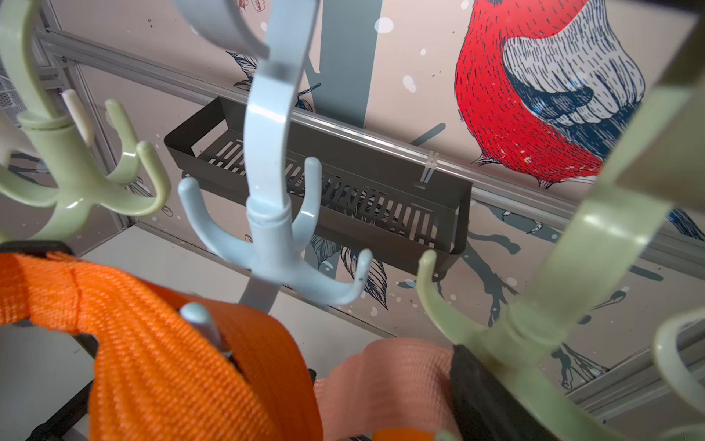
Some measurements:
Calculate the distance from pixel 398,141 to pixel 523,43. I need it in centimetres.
Around 17.6cm
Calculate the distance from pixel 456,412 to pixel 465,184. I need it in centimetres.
Around 30.0cm
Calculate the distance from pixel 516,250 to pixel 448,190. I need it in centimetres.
Around 18.6cm
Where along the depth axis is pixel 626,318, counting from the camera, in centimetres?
Around 41.2cm
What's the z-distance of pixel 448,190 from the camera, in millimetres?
Around 349mm
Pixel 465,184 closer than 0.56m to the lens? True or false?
True
